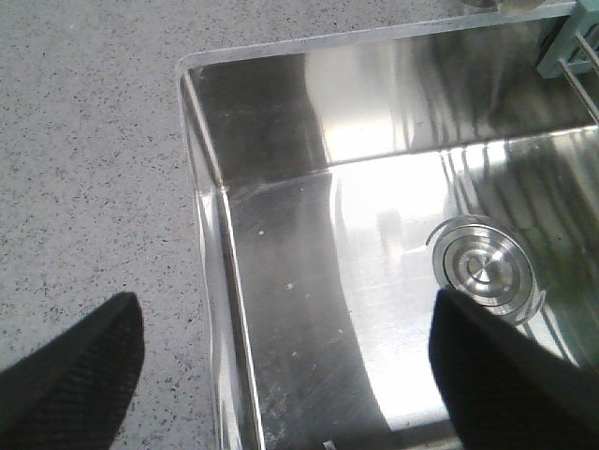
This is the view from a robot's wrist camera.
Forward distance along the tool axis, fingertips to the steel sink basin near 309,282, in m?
approximately 0.344 m

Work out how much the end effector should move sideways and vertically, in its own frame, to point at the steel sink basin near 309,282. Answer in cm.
right by 3.2 cm, down by 19.7 cm

